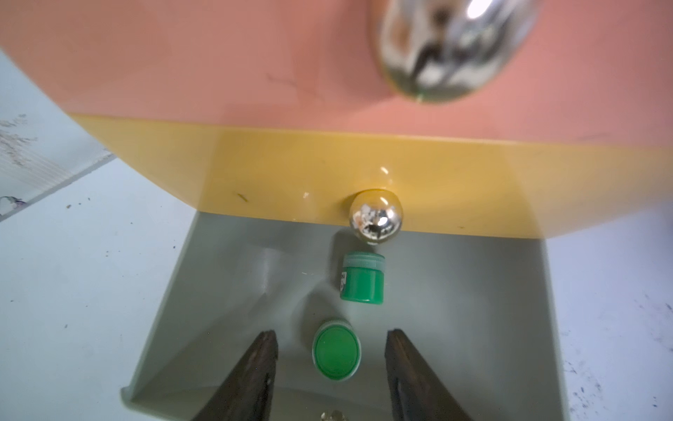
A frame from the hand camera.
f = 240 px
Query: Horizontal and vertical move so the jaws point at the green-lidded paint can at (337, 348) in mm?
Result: 4 right; 70 down
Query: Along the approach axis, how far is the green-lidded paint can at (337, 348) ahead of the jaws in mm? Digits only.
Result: 44
